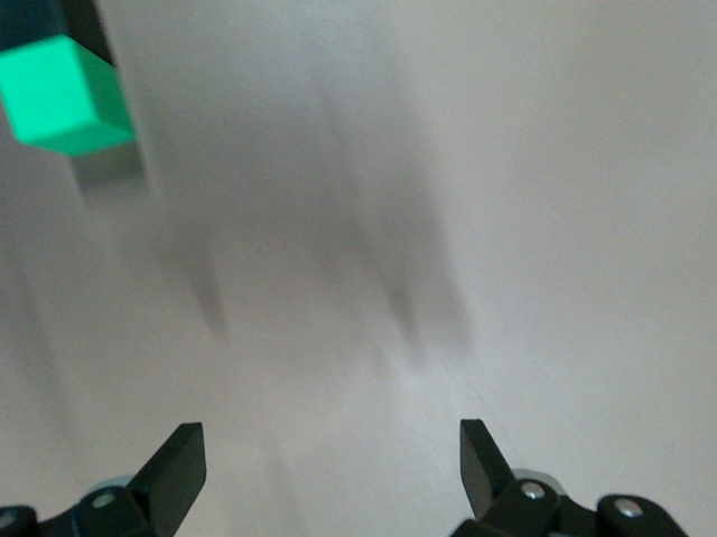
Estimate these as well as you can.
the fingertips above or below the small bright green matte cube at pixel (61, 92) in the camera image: Below
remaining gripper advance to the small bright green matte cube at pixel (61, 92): 25 millimetres
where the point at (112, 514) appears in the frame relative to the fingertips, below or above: Below
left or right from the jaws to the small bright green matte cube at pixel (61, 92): Left
